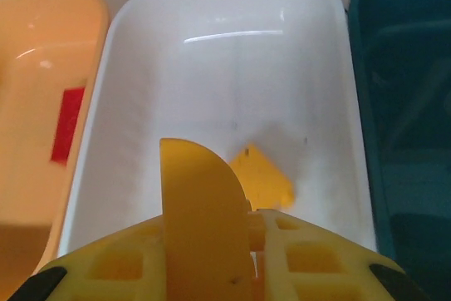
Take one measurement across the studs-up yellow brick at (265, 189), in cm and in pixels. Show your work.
Real size ≈ 4.2 cm
Opposite edges: (235, 158), (284, 208)
Apparent size = √((284 − 235)² + (208 − 158)²) = 70 px
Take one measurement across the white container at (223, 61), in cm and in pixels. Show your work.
Real size ≈ 16.2 cm
Opposite edges: (90, 111), (357, 107)
Apparent size = √((357 − 90)² + (111 − 107)²) = 267 px
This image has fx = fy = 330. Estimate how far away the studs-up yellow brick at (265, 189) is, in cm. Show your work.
Distance from the camera = focal length × real size / apparent size = 330 × 4.2 / 70 = 19.8 cm
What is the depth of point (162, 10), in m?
0.262
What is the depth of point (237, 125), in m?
0.255
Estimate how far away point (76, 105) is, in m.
0.266
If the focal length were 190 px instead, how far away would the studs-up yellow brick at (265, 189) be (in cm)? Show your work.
Distance from the camera = focal length × real size / apparent size = 190 × 4.2 / 70 = 11.4 cm
